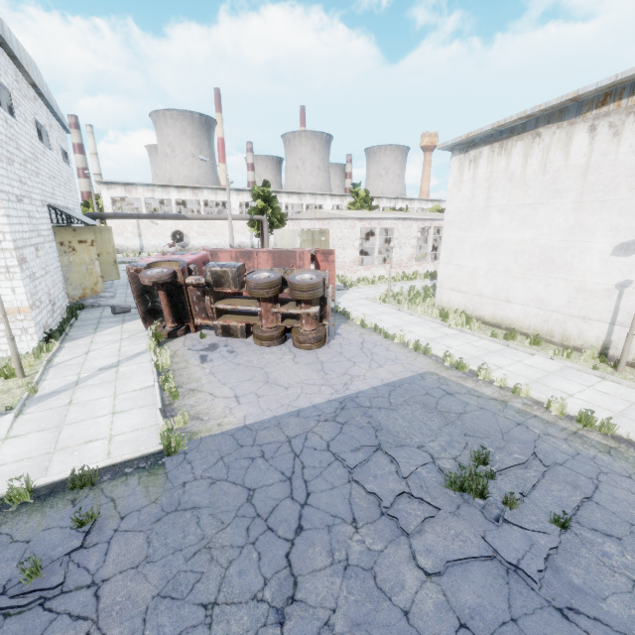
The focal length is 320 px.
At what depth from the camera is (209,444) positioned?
22.2 ft

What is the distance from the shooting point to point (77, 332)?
534 inches

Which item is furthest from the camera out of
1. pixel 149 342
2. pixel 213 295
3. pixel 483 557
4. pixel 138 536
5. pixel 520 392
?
pixel 213 295

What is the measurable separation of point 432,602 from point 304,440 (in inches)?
139

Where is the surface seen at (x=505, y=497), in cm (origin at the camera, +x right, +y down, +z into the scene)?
(309, 296, 522)

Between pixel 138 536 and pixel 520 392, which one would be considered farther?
pixel 520 392

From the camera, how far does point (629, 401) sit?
334 inches

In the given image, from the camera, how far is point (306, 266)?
56.1ft

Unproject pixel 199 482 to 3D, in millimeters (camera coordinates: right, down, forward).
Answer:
(-2134, 2998, 5762)

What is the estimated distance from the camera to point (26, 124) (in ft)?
46.1

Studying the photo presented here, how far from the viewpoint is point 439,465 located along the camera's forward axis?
20.2 feet

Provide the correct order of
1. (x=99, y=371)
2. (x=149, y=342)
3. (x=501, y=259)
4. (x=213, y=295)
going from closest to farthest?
(x=99, y=371) → (x=149, y=342) → (x=213, y=295) → (x=501, y=259)

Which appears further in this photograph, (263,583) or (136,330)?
(136,330)

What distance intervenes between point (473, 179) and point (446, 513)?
14.1 meters

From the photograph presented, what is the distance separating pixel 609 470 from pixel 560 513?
6.81ft

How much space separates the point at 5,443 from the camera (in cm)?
677

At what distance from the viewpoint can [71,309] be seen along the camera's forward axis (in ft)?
52.6

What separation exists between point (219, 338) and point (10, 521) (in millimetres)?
8313

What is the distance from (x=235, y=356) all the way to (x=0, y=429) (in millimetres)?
5981

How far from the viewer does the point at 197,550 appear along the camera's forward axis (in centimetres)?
457

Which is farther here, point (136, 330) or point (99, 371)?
point (136, 330)

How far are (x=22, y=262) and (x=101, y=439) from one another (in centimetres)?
832

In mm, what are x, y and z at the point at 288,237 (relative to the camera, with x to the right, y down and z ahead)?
(-3002, -8192, 32562)
